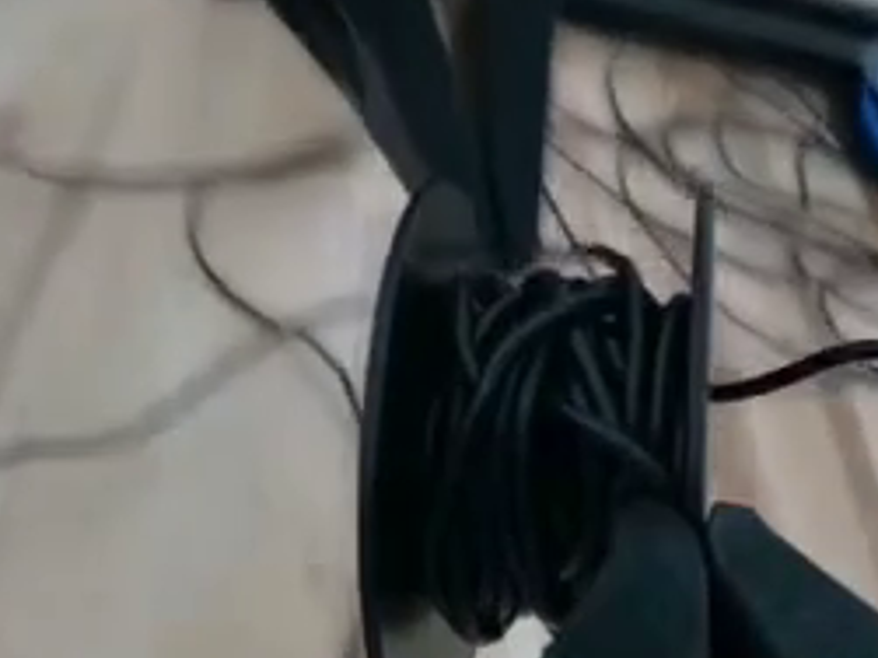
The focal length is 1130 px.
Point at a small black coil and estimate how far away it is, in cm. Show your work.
Pixel: (561, 421)
Endpoints: (424, 440), (686, 449)
Apparent size = sqrt((686 - 424)^2 + (449 - 440)^2) = 262 px
Actual size: about 3.1 cm
Depth = focal length * actual size / apparent size = 1130 * 3.1 / 262 = 13.4 cm
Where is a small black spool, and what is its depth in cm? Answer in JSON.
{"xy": [421, 656], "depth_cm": 13.6}
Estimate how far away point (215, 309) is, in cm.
34.3
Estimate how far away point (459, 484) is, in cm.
12.9
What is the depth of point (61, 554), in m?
0.273
